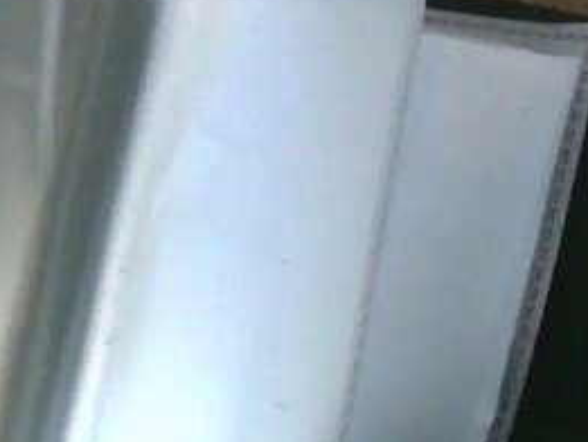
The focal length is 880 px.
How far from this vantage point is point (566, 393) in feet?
0.346

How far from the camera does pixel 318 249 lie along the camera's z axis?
115mm

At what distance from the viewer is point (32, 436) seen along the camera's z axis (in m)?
0.133

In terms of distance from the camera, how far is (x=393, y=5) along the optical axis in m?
0.111

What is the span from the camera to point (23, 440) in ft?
0.432

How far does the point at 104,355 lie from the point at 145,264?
1.6cm

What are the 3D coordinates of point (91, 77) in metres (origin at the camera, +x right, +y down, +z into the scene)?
(-0.028, -0.020, 0.124)

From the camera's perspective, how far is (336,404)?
0.371ft

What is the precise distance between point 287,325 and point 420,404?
0.020 meters

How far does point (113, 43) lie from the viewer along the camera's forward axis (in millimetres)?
124

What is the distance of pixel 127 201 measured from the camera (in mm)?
130

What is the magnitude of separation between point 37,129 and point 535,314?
0.231ft

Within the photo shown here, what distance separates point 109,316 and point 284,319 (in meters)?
0.030

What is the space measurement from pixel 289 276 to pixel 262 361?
0.040 ft

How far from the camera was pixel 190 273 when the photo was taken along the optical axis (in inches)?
4.89

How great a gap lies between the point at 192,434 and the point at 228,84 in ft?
0.160

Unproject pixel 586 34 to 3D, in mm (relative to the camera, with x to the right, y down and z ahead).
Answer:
(35, -22, 105)

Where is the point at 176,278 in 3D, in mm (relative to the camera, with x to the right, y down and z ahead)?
(-17, 8, 126)
